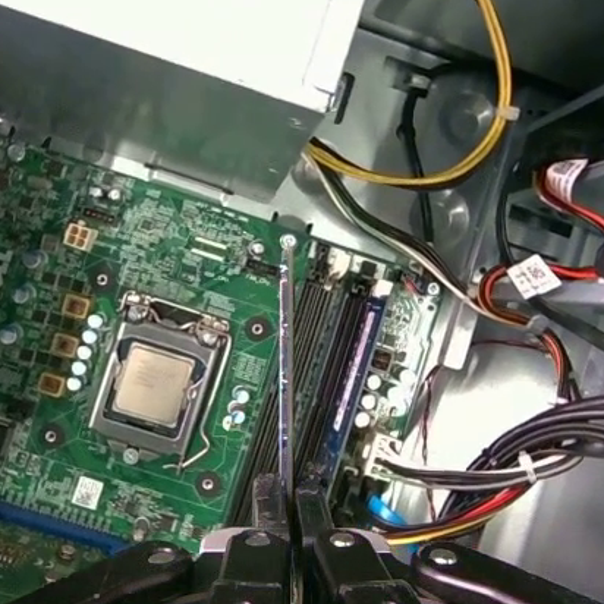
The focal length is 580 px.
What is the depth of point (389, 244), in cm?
27.3
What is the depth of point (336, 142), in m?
0.29
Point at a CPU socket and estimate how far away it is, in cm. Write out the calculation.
Location: (169, 356)
Endpoints: (138, 451), (181, 306)
Span in pixels = sqrt((181 - 138)^2 + (451 - 306)^2) = 151 px
Real span ≈ 6.9 cm
Depth = focal length * real span / span in pixels = 580 * 6.9 / 151 = 26.5 cm
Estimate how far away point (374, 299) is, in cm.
26.0
